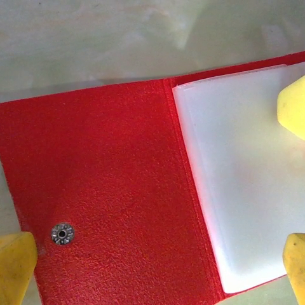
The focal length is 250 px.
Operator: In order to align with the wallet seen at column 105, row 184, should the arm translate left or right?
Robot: left
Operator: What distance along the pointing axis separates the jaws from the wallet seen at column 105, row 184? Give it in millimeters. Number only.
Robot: 20
